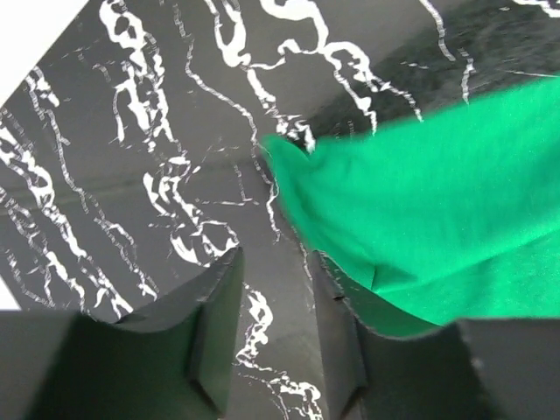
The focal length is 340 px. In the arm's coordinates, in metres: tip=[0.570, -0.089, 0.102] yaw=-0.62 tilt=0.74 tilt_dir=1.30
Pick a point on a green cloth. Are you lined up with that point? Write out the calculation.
Green cloth: pixel (436, 210)
Where the gripper would land if it went straight down: (315, 221)
Offset right in the image: about 0.073 m
Offset up in the image: about 0.013 m
Image right, in the arm's axes = (cos(yaw), sin(yaw)) = (cos(-0.62), sin(-0.62)) = (0.814, -0.581)
Image up, in the arm's axes = (-sin(yaw), cos(yaw)) = (0.581, 0.814)
Move = offset right * image right + offset up * image up = 0.073 * (0.814, -0.581) + 0.013 * (0.581, 0.814) = (0.067, -0.032) m
Target = tip + move = (0.570, -0.089) + (0.067, -0.032) = (0.637, -0.121) m
Distance to move = sqrt(0.067^2 + (-0.032)^2) = 0.074 m
Lined up (within 0.02 m)? 0.074 >= 0.02, so no
